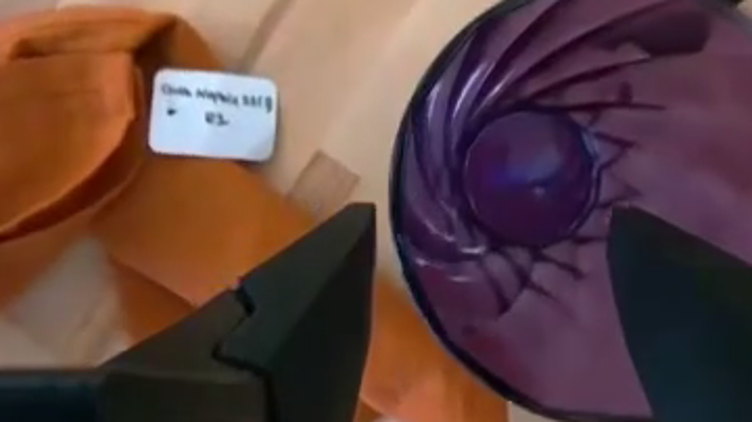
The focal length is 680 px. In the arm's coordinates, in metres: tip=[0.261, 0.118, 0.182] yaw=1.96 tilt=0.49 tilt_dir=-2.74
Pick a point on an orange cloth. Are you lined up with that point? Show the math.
Orange cloth: pixel (11, 172)
Where the gripper would land: (483, 229)
Gap right in the image ≈ -0.172 m
Gap up in the image ≈ 0.020 m
Image right, in the arm's axes = (cos(yaw), sin(yaw)) = (cos(1.96), sin(1.96)) = (-0.379, 0.925)
Image up, in the arm's axes = (-sin(yaw), cos(yaw)) = (-0.925, -0.379)
Move = gap right · image right + gap up · image up = -0.172 · (-0.379, 0.925) + 0.020 · (-0.925, -0.379) = (0.047, -0.167) m
Goal = tip + move = (0.261, 0.118) + (0.047, -0.167) = (0.308, -0.049) m
Distance to move = √(0.047² + (-0.167)²) = 0.173 m
Lined up (within 0.02 m)? 0.173 ≥ 0.02, so no
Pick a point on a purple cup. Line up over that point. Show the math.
Purple cup: pixel (617, 182)
Where the gripper would land: (483, 229)
Gap right in the image ≈ 0.029 m
Gap up in the image ≈ 0.010 m
Image right, in the arm's axes = (cos(yaw), sin(yaw)) = (cos(1.96), sin(1.96)) = (-0.379, 0.925)
Image up, in the arm's axes = (-sin(yaw), cos(yaw)) = (-0.925, -0.379)
Move = gap right · image right + gap up · image up = 0.029 · (-0.379, 0.925) + 0.010 · (-0.925, -0.379) = (-0.020, 0.023) m
Goal = tip + move = (0.261, 0.118) + (-0.020, 0.023) = (0.241, 0.141) m
Distance to move = √((-0.020)² + 0.023²) = 0.030 m
Lined up before the move (within 0.02 m)? 0.030 ≥ 0.02, so no
